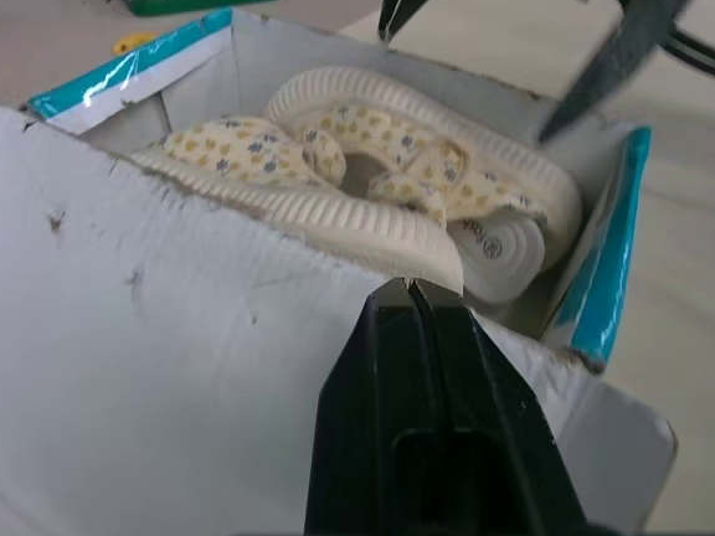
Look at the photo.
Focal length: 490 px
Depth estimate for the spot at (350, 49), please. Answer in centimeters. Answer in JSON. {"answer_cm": 23.9}
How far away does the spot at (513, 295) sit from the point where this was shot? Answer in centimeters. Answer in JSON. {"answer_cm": 20.2}
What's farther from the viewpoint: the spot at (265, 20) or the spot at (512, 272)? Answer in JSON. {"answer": "spot at (265, 20)"}
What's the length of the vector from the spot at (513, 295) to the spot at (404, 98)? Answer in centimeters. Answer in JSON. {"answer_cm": 9.8}
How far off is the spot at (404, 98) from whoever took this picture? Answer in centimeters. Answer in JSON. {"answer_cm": 21.5}
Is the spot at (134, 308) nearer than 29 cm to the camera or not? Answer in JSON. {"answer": true}
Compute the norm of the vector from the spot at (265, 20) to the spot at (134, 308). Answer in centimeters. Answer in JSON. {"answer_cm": 18.4}
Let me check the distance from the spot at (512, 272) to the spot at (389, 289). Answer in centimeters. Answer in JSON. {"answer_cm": 12.4}
